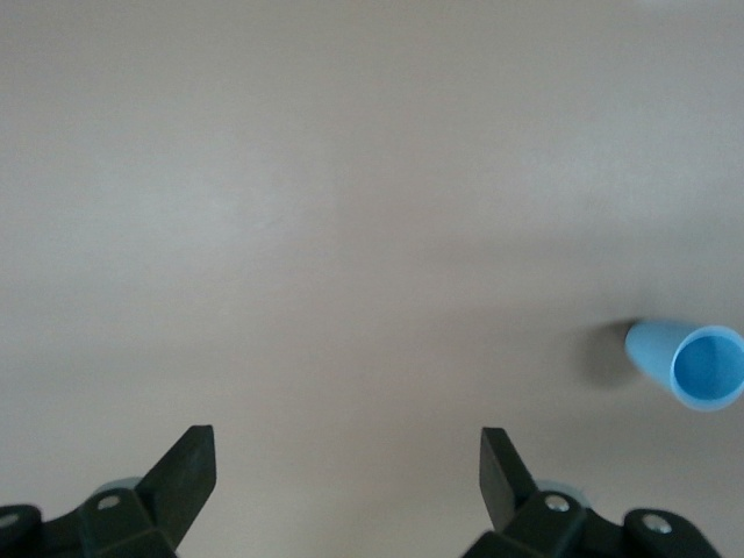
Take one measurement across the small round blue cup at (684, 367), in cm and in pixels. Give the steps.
Real size ~ 8.2 cm
Edge pixels: (684, 322), (684, 403)
Apparent size = 403 - 322 = 81 px
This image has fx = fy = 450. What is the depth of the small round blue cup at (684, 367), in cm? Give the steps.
Depth = focal length * real size / apparent size = 450 * 8.2 / 81 = 45.6 cm
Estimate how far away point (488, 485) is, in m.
0.139
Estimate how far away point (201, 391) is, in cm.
54.1
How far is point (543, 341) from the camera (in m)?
0.534
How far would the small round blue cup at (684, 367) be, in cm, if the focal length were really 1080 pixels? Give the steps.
Depth = focal length * real size / apparent size = 1080 * 8.2 / 81 = 109.3 cm
